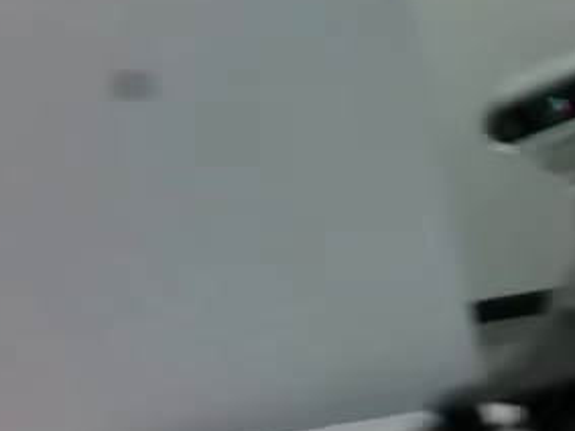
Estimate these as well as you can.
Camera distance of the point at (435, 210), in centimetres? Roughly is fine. 90
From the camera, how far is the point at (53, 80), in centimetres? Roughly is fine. 88
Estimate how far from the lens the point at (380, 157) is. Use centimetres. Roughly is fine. 89
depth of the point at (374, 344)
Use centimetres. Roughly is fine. 92
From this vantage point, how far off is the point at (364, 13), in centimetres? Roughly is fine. 86
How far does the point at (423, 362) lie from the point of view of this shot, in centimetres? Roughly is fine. 92
